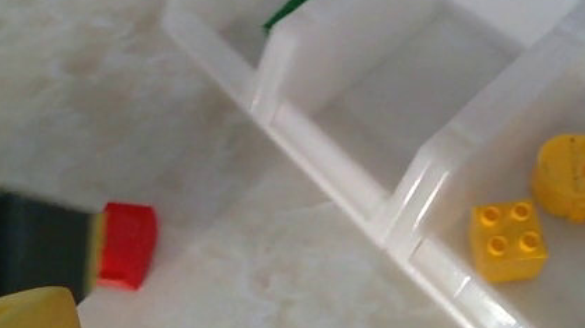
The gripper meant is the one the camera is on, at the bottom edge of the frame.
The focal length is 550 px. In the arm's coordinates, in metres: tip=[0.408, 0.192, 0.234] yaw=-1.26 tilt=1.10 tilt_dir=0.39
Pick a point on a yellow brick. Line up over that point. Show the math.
Yellow brick: pixel (507, 244)
Where the gripper would land: below the image
Gap right in the image ≈ 0.058 m
Gap up in the image ≈ 0.081 m
Image right, in the arm's axes = (cos(yaw), sin(yaw)) = (cos(-1.26), sin(-1.26)) = (0.306, -0.952)
Image up, in the arm's axes = (-sin(yaw), cos(yaw)) = (0.952, 0.306)
Move = gap right × image right + gap up × image up = 0.058 × (0.306, -0.952) + 0.081 × (0.952, 0.306) = (0.095, -0.030) m
Target = tip + move = (0.408, 0.192) + (0.095, -0.030) = (0.503, 0.162) m
Distance to move = √(0.095² + (-0.030)²) = 0.100 m
Lined up before the move (within 0.02 m)? 0.100 ≥ 0.02, so no
